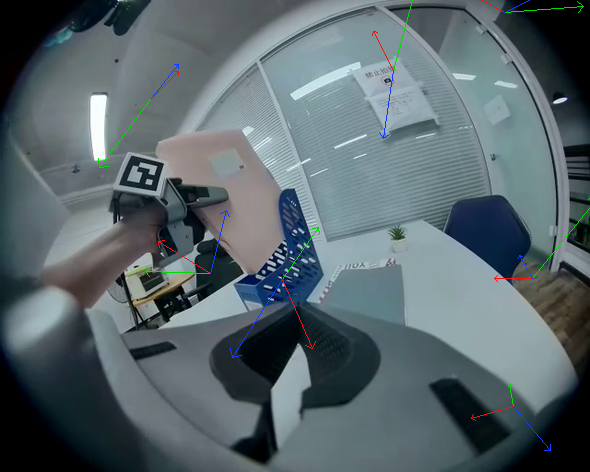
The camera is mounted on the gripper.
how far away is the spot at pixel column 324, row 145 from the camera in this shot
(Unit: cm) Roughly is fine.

74

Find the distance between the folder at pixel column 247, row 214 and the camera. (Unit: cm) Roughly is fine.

29

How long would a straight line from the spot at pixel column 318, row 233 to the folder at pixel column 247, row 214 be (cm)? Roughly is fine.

66

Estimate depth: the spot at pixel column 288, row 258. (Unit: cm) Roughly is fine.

34

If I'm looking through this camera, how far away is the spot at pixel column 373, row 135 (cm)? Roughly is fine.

61

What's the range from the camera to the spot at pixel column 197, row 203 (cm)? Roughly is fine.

19

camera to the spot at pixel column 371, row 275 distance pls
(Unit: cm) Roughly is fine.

28

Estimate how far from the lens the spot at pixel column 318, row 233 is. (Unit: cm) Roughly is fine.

90

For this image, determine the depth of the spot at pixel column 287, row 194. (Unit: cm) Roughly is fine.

40

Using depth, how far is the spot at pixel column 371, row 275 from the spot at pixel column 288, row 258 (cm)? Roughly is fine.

20

